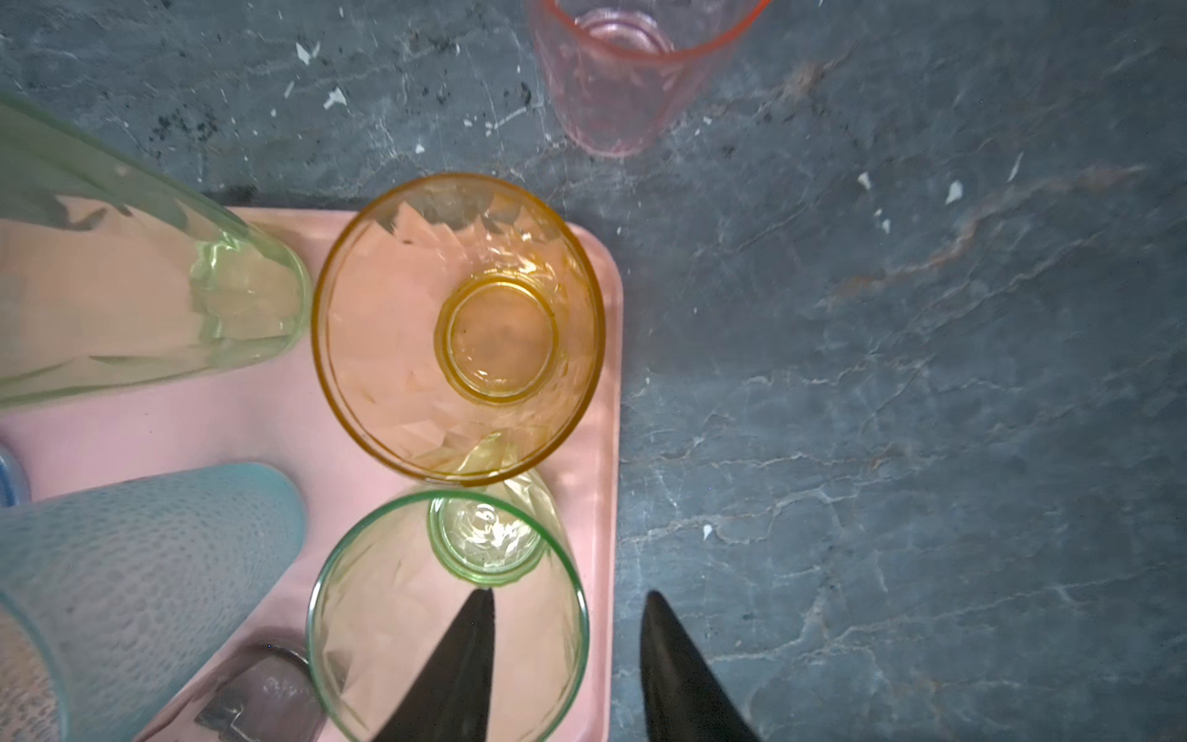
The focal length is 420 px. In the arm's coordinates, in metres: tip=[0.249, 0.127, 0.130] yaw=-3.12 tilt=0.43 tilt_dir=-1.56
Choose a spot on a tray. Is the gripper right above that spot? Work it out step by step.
Tray: pixel (253, 413)
Where the gripper would land: (562, 467)
Offset right in the image ≈ -0.155 m
Offset up in the image ≈ 0.026 m
Image right, in the arm's axes = (cos(yaw), sin(yaw)) = (cos(-3.12), sin(-3.12)) = (-1.000, -0.022)
Image up, in the arm's axes = (-sin(yaw), cos(yaw)) = (0.022, -1.000)
Move = offset right × image right + offset up × image up = -0.155 × (-1.000, -0.022) + 0.026 × (0.022, -1.000) = (0.156, -0.023) m
New position = tip + move = (0.249, 0.127) + (0.156, -0.023) = (0.405, 0.104) m
Distance to move = √(0.156² + (-0.023)²) = 0.158 m
Lined up (within 0.02 m)? 0.158 ≥ 0.02, so no
